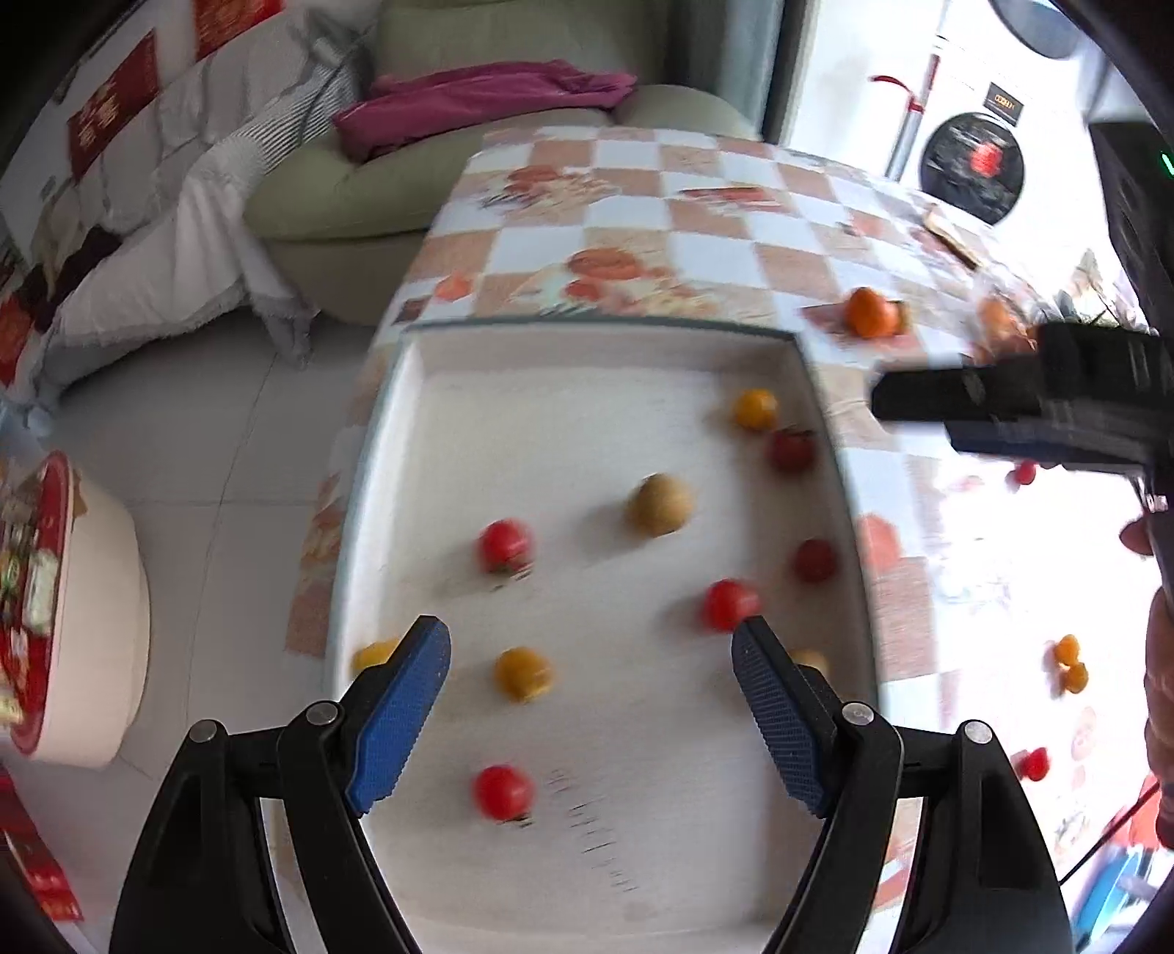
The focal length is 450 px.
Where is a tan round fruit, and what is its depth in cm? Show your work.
Location: (662, 505)
Edges: (643, 532), (680, 480)
Size in pixels = √((680 − 643)² + (532 − 480)²) = 64 px
True size ≈ 2.6 cm
Depth = focal length × true size / size in pixels = 450 × 2.6 / 64 = 18.3 cm
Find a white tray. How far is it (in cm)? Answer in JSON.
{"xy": [666, 836], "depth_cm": 14.2}
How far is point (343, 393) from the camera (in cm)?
95.1
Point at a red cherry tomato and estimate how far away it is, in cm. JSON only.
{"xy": [503, 793], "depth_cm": 13.5}
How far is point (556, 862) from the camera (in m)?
0.137
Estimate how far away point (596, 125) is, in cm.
59.0
